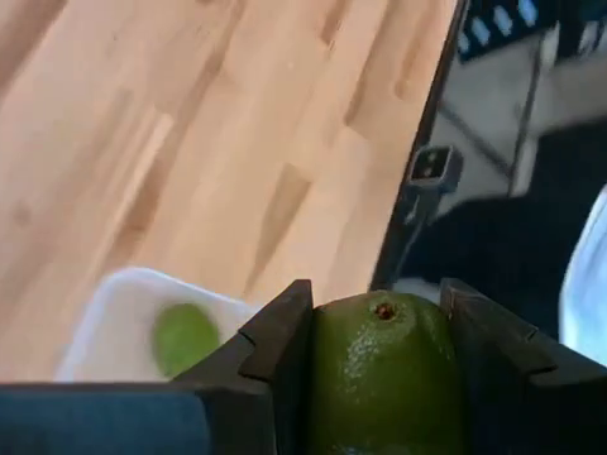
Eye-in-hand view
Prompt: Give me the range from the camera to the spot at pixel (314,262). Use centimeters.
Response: Approximately 37.2 centimeters

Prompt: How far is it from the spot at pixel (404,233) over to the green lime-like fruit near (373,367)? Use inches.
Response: Approximately 14.3 inches

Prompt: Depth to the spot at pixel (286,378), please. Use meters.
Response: Approximately 0.069 meters

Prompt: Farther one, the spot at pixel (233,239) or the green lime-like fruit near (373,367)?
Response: The spot at pixel (233,239)

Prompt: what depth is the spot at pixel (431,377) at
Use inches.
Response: Approximately 3.1 inches

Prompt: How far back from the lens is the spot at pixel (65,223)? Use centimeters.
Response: Approximately 27.2 centimeters

